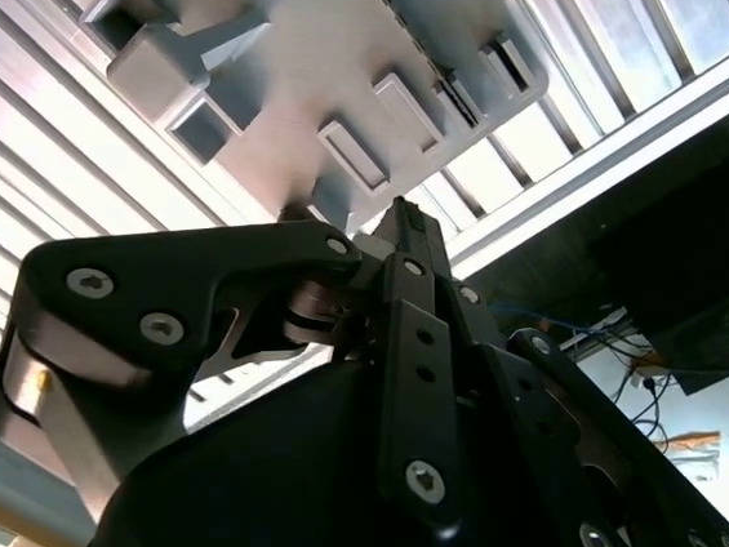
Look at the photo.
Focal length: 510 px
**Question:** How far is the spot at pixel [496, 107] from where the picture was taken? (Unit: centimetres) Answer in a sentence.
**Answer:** From where the picture was taken, the spot at pixel [496, 107] is about 33.0 centimetres away.

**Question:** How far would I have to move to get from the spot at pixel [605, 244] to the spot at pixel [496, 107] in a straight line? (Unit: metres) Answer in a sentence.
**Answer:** Measured point to point, the spot at pixel [605, 244] and the spot at pixel [496, 107] are 1.068 metres apart.

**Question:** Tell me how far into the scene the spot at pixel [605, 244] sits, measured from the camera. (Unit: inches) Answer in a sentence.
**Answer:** The camera is separated from the spot at pixel [605, 244] by 49.7 inches.

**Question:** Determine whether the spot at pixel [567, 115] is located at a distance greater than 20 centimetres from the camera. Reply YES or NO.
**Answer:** YES.

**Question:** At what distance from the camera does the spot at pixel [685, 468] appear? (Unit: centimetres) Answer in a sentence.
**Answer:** The depth of the spot at pixel [685, 468] is 155.7 centimetres.

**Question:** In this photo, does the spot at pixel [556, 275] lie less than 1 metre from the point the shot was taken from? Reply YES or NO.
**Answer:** NO.

